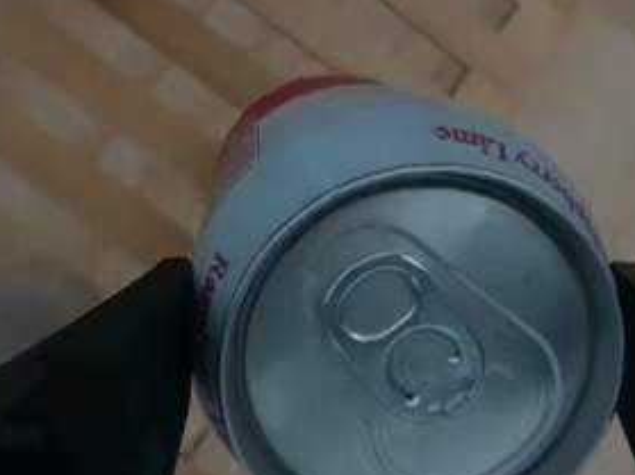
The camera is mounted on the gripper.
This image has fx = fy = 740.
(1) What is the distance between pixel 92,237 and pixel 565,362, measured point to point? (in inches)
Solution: 6.1 in
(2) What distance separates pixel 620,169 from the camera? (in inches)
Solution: 16.0 in
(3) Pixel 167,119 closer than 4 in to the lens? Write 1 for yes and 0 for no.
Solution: 0
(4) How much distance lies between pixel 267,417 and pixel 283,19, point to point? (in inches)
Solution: 6.0 in
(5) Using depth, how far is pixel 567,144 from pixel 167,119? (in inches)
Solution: 10.4 in
